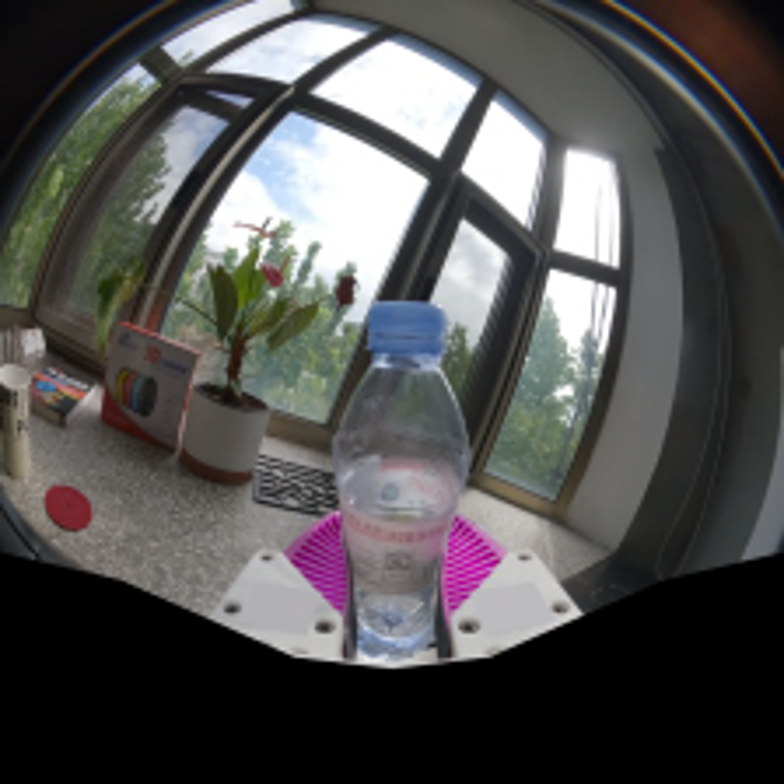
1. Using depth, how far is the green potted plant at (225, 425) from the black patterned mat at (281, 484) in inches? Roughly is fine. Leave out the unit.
8
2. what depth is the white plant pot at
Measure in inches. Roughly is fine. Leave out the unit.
19
